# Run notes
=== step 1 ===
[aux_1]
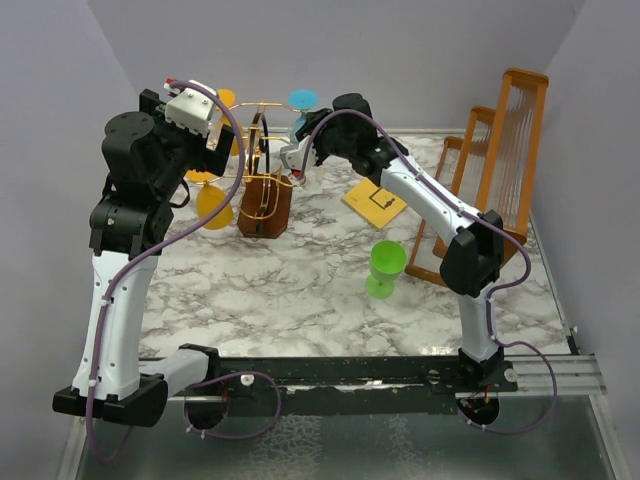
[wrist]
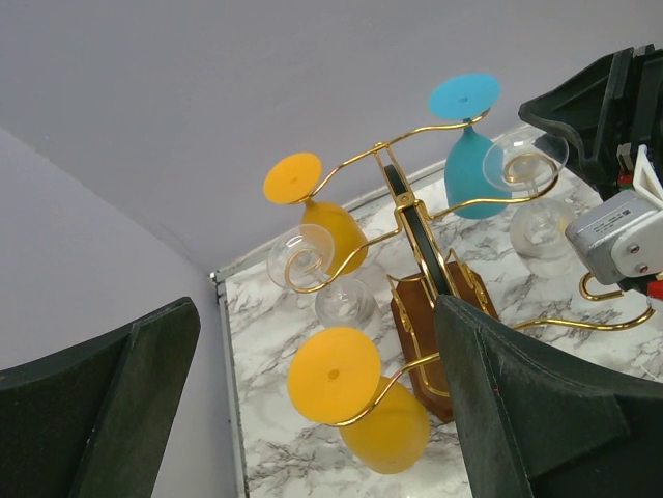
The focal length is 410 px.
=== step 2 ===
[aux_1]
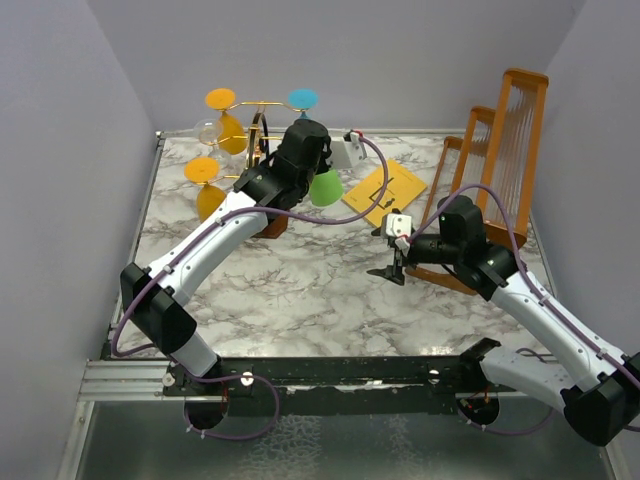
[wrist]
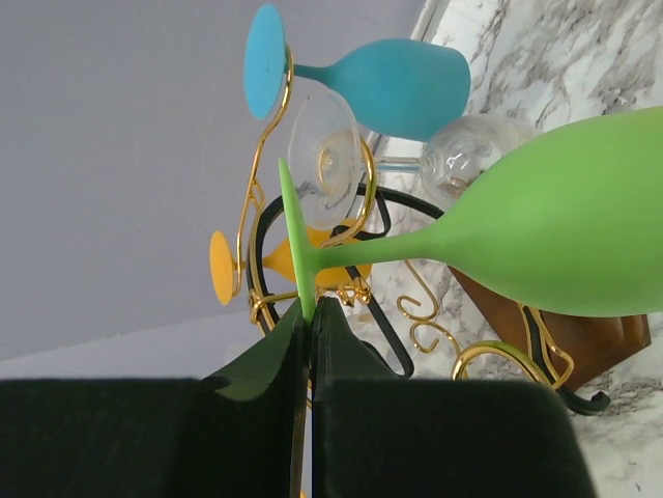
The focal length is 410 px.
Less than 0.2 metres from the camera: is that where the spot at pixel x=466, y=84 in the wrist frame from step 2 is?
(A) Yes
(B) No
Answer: B
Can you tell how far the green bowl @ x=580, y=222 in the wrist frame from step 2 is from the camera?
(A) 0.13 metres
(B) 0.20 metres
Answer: A
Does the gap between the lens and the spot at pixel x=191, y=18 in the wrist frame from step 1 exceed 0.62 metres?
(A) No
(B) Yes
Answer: A
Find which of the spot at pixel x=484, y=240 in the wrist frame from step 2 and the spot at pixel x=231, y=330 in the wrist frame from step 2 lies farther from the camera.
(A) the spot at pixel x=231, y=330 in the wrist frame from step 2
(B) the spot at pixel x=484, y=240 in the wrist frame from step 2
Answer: A
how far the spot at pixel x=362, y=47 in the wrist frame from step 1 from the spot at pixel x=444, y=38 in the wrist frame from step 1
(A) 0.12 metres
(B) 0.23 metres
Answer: A
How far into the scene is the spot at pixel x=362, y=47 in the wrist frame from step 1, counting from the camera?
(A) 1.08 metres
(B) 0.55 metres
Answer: B
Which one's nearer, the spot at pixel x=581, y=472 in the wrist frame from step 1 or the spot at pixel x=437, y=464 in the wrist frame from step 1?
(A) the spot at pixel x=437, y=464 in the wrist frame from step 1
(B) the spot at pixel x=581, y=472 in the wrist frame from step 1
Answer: B
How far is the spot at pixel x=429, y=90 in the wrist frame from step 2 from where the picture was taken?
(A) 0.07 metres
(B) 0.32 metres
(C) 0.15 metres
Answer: B
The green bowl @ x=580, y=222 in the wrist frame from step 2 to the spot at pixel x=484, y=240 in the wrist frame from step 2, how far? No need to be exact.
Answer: 0.03 metres.
